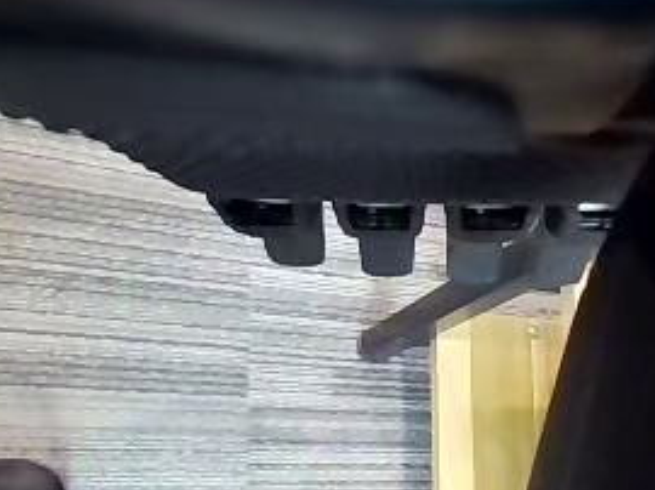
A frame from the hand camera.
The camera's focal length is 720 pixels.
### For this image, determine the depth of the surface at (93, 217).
597 millimetres

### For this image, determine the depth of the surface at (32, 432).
544 millimetres

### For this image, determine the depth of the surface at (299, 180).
74 millimetres

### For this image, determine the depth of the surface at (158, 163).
74 millimetres

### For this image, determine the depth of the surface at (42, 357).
559 millimetres

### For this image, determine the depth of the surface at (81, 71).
58 millimetres

